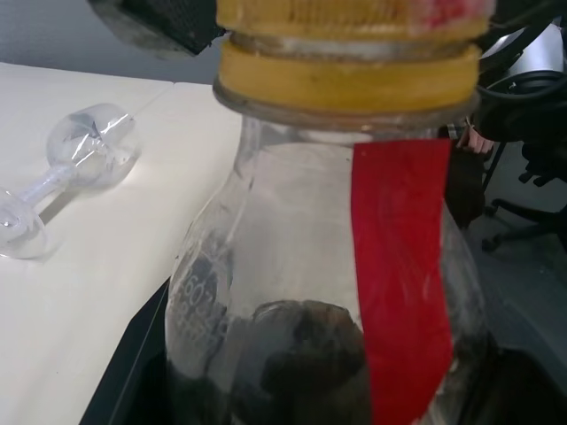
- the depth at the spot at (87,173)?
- About 32.8 centimetres.
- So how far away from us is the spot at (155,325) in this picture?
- About 6.7 centimetres.
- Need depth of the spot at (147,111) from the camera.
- About 48.9 centimetres.
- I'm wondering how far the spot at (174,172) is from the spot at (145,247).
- About 11.5 centimetres.
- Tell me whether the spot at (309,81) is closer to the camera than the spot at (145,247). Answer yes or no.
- Yes.
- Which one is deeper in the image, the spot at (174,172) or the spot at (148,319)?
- The spot at (174,172).
